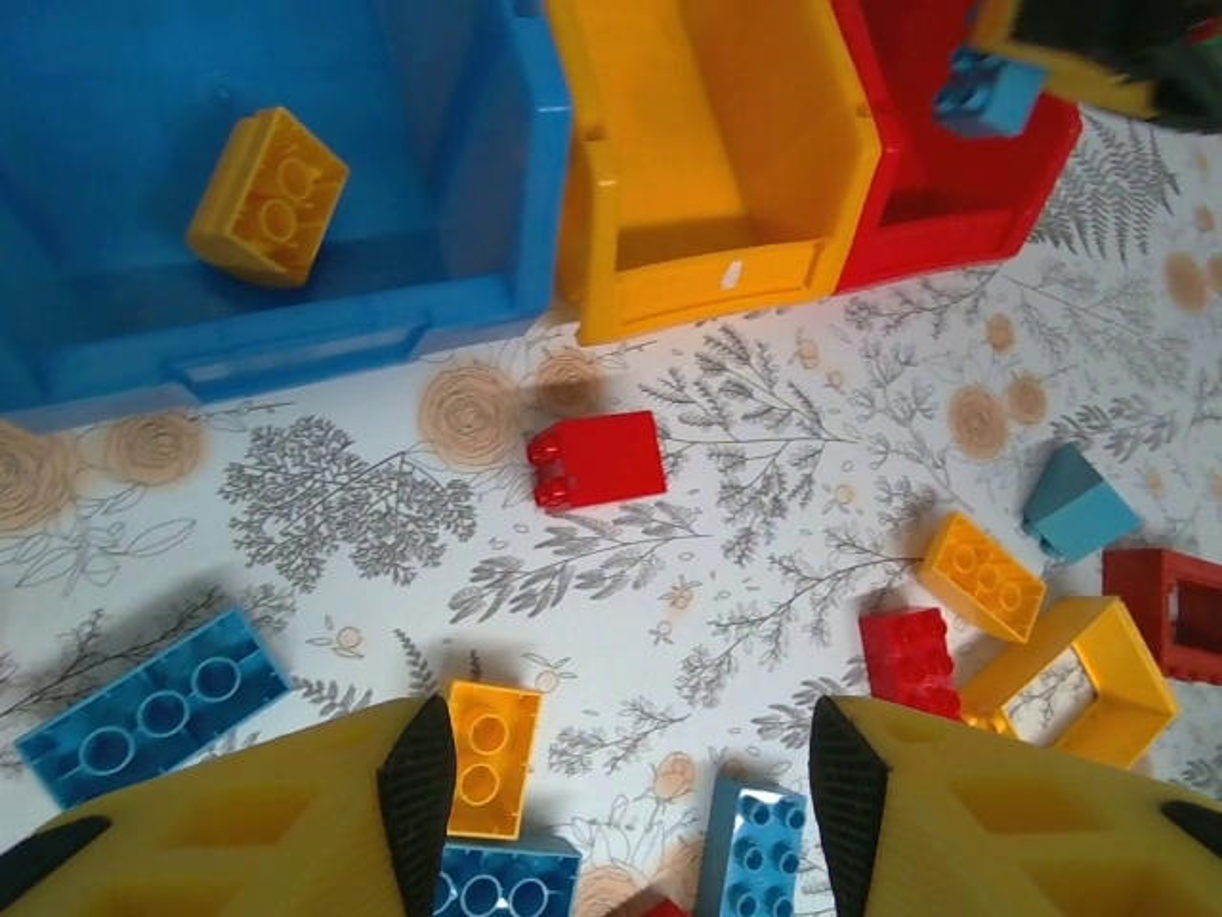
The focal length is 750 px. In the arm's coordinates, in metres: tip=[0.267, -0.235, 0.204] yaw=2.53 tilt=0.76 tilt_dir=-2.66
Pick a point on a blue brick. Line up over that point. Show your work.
Blue brick: pixel (128, 734)
Spot straight below the gripper: (418, 657)
Error right in the picture ~ -0.084 m
Error up in the picture ~ -0.018 m
Picture right, in the arm's axes = (cos(yaw), sin(yaw)) = (cos(2.53), sin(2.53)) = (-0.819, 0.574)
Picture up, in the arm's axes = (-sin(yaw), cos(yaw)) = (-0.574, -0.819)
Move = error right * picture right + error up * picture up = -0.084 * (-0.819, 0.574) + (-0.018) * (-0.574, -0.819) = (0.079, -0.033) m
Target = tip + move = (0.267, -0.235) + (0.079, -0.033) = (0.346, -0.268) m
Distance to move = sqrt(0.079**2 + (-0.033)**2) = 0.086 m
Already lined up (within 0.02 m)? 0.086 >= 0.02, so no
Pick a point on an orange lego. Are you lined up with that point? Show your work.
Orange lego: pixel (270, 201)
Spot straight below the gripper: (418, 657)
Error right in the picture ~ -0.058 m
Error up in the picture ~ 0.146 m
Picture right, in the arm's axes = (cos(yaw), sin(yaw)) = (cos(2.53), sin(2.53)) = (-0.819, 0.574)
Picture up, in the arm's axes = (-sin(yaw), cos(yaw)) = (-0.574, -0.819)
Move = error right * picture right + error up * picture up = -0.058 * (-0.819, 0.574) + 0.146 * (-0.574, -0.819) = (-0.036, -0.153) m
Target = tip + move = (0.267, -0.235) + (-0.036, -0.153) = (0.231, -0.388) m
Distance to move = sqrt((-0.036)**2 + (-0.153)**2) = 0.157 m
Lined up (within 0.02 m)? 0.157 >= 0.02, so no
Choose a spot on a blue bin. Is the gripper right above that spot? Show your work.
Blue bin: pixel (440, 96)
Spot straight below the gripper: (418, 657)
Error right in the picture ~ -0.009 m (measured in the arm's xy plane; from this camera angle, the point appears right of the landing spot)
Error up in the picture ~ 0.185 m
Picture right, in the arm's axes = (cos(yaw), sin(yaw)) = (cos(2.53), sin(2.53)) = (-0.819, 0.574)
Picture up, in the arm's axes = (-sin(yaw), cos(yaw)) = (-0.574, -0.819)
Move = error right * picture right + error up * picture up = -0.009 * (-0.819, 0.574) + 0.185 * (-0.574, -0.819) = (-0.099, -0.157) m
Target = tip + move = (0.267, -0.235) + (-0.099, -0.157) = (0.168, -0.392) m
Distance to move = sqrt((-0.099)**2 + (-0.157)**2) = 0.186 m
Lined up (within 0.02 m)? 0.186 >= 0.02, so no
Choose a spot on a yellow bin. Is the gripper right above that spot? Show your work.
Yellow bin: pixel (728, 148)
Spot straight below the gripper: (418, 657)
Error right in the picture ~ 0.127 m
Error up in the picture ~ 0.225 m
Picture right, in the arm's axes = (cos(yaw), sin(yaw)) = (cos(2.53), sin(2.53)) = (-0.819, 0.574)
Picture up, in the arm's axes = (-sin(yaw), cos(yaw)) = (-0.574, -0.819)
Move = error right * picture right + error up * picture up = 0.127 * (-0.819, 0.574) + 0.225 * (-0.574, -0.819) = (-0.233, -0.111) m
Target = tip + move = (0.267, -0.235) + (-0.233, -0.111) = (0.034, -0.346) m
Distance to move = sqrt((-0.233)**2 + (-0.111)**2) = 0.258 m
Lined up (within 0.02 m)? 0.258 >= 0.02, so no
